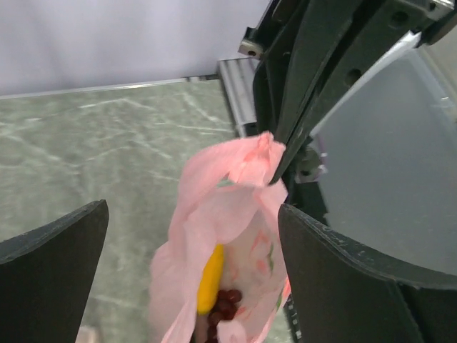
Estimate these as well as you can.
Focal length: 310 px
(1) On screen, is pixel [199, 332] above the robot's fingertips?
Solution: no
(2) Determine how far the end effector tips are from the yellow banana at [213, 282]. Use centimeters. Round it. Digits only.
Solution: 34
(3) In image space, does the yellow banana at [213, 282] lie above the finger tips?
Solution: no
